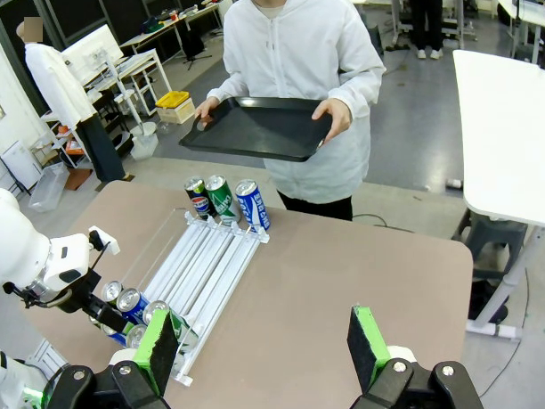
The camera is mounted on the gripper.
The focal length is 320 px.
(1) From where this photo was taken, how far away is the spot at column 231, row 56? A rough figure will do.
Solution: 0.8 meters
(2) Is the separation between the spot at column 109, row 110 and the camera under 2 meters?
Solution: no
(3) What is the depth value of the spot at column 165, row 111? A rough figure will do.
Solution: 3.2 meters
(4) Find the distance between the spot at column 188, row 287 and the camera. A rough figure will do.
Solution: 0.7 meters
